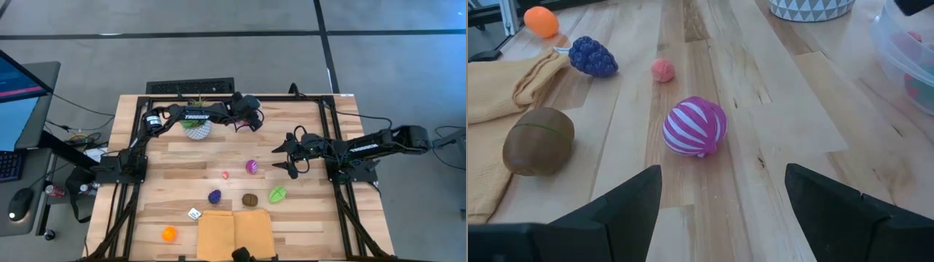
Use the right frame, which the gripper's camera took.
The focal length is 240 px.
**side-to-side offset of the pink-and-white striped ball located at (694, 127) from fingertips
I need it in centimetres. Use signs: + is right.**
-1.6

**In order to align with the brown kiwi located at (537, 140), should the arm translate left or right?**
left

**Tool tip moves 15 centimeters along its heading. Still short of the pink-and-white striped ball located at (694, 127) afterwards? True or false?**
False

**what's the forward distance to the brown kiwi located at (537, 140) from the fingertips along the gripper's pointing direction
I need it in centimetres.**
8.8

